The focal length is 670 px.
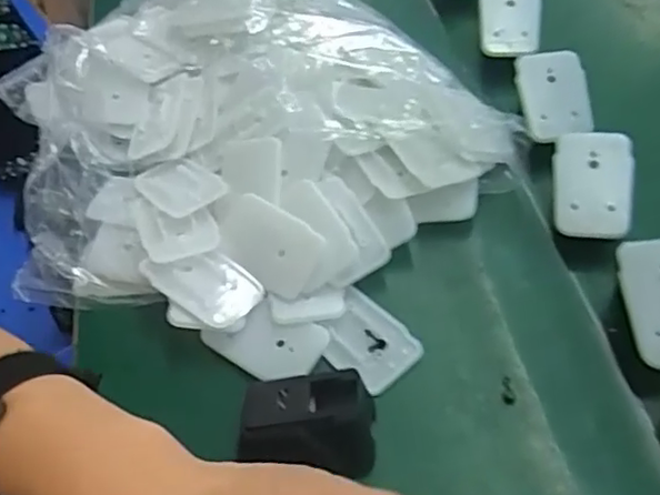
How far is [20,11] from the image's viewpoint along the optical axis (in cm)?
81.6

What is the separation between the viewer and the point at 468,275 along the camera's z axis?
15.85 inches

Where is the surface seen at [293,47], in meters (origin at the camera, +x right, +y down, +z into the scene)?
(-0.026, -0.142, 0.474)

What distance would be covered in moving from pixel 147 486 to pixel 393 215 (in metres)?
0.222

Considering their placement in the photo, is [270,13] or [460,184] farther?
[270,13]

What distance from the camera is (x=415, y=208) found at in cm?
41.5

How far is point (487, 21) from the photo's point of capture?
0.499 metres

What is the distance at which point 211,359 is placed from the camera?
38.3cm

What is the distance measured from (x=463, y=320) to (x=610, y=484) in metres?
0.112

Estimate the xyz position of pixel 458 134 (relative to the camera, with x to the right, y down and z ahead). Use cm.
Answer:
(7.9, -7.0, 41.4)

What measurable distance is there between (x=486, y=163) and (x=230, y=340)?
19.4 cm

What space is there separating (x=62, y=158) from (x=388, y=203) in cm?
20.0

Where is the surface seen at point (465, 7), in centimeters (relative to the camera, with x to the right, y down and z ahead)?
(11.2, -20.0, 55.5)

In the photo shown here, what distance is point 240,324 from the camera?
0.380 m

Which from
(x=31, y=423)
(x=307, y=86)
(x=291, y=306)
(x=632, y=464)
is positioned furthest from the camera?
(x=307, y=86)

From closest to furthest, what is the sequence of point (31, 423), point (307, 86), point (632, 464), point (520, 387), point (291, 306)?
point (31, 423) → point (632, 464) → point (520, 387) → point (291, 306) → point (307, 86)

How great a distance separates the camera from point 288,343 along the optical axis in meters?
0.379

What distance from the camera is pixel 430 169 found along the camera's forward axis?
41.6cm

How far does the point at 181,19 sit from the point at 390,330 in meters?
0.290

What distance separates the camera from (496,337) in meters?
0.371

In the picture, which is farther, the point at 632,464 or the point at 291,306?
the point at 291,306

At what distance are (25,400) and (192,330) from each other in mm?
121

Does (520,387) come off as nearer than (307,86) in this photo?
Yes
